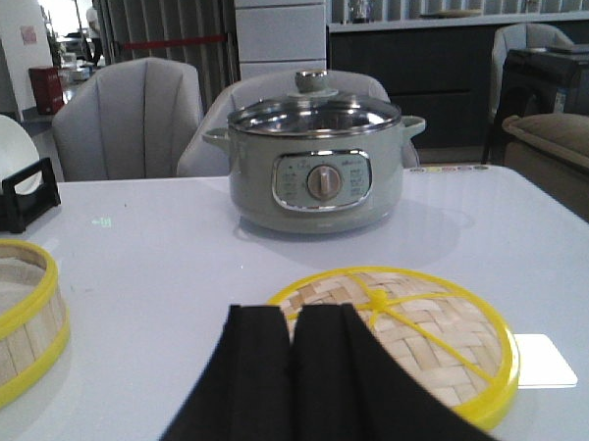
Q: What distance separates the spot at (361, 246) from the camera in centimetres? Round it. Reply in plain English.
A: The camera is 60 centimeters from the spot at (361, 246).
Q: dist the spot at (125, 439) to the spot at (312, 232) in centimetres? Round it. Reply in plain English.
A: Best guess: 33 centimeters.
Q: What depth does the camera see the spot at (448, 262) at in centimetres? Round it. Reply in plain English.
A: About 56 centimeters.
